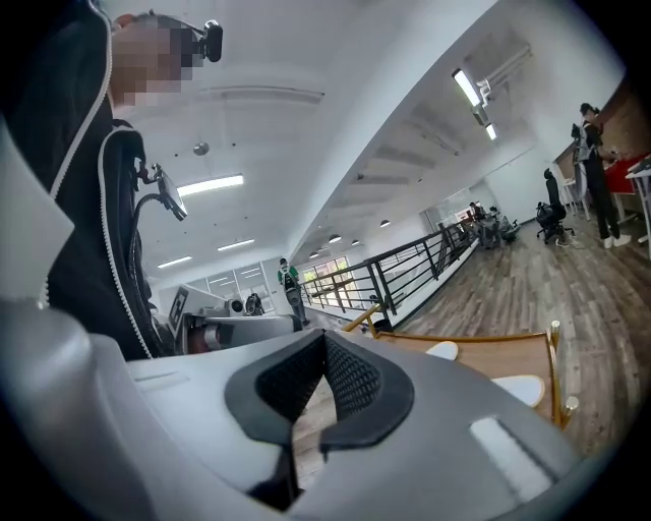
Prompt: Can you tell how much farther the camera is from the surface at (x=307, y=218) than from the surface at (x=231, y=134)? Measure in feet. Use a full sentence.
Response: Seen from the camera, the surface at (x=307, y=218) lies further off than the surface at (x=231, y=134) by about 4.8 ft.

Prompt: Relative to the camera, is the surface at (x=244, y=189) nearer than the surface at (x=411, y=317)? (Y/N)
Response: N.

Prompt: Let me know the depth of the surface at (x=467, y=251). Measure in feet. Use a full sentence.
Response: Looking through the camera, the surface at (x=467, y=251) is about 11.6 ft away.

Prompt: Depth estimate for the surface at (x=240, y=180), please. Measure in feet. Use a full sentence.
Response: The z-distance from the camera to the surface at (x=240, y=180) is 6.9 ft.

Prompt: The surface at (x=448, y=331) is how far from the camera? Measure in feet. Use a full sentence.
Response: The range from the camera to the surface at (x=448, y=331) is 4.1 ft.

